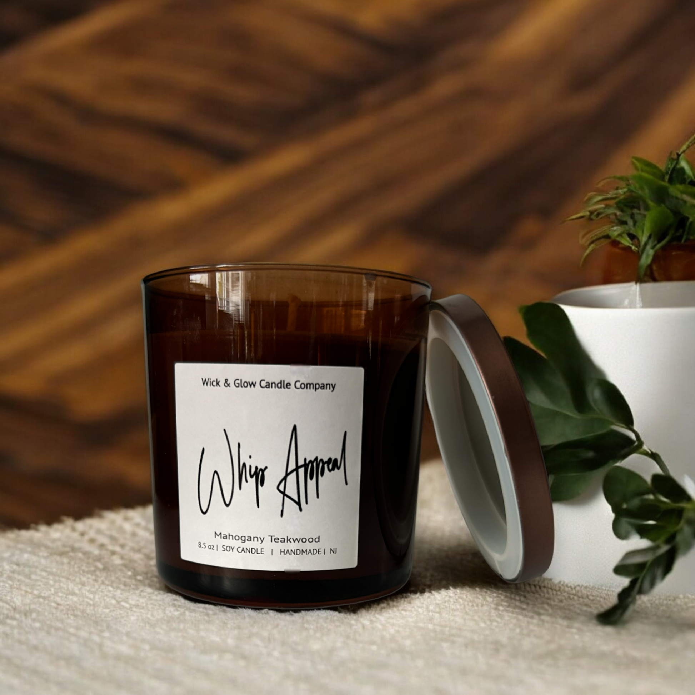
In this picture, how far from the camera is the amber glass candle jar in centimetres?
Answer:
32.5 cm
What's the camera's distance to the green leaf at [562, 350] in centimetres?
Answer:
35.4 cm
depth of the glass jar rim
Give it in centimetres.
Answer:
33.1 cm
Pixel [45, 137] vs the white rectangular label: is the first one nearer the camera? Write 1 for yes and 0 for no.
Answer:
0
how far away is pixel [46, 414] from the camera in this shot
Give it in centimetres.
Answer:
47.1 cm
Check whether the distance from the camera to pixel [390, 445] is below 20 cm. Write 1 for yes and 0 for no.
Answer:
0
